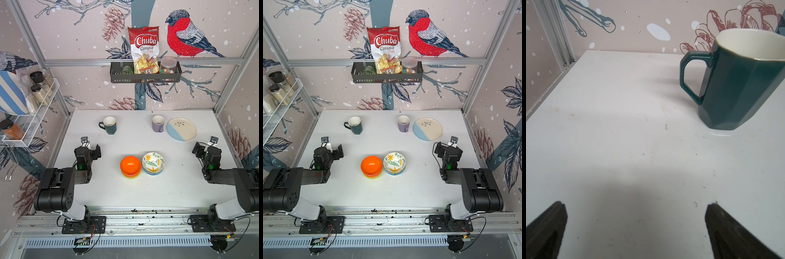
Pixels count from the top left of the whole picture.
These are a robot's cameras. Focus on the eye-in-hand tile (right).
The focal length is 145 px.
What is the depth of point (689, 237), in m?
0.141
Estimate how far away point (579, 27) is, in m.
0.397
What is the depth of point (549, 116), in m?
0.252
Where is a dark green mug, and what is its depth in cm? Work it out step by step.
Pixel: (742, 83)
Edges: (711, 49), (768, 98)
Span in pixels = √((768 - 711)² + (98 - 49)²) = 75 px
Physical span ≈ 8.6 cm
Distance = focal length · physical span / span in pixels = 145 · 8.6 / 75 = 16.6 cm
